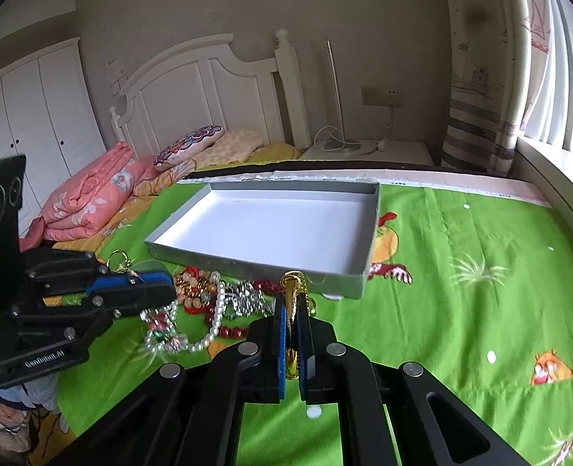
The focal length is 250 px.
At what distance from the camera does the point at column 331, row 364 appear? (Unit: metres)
0.074 metres
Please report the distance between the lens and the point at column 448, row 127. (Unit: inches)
24.5 inches
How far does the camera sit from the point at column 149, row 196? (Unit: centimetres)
103.2 centimetres
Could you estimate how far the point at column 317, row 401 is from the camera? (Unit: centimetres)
6.5 centimetres
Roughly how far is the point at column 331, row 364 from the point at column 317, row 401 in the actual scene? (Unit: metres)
0.014 metres
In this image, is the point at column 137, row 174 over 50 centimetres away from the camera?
Yes
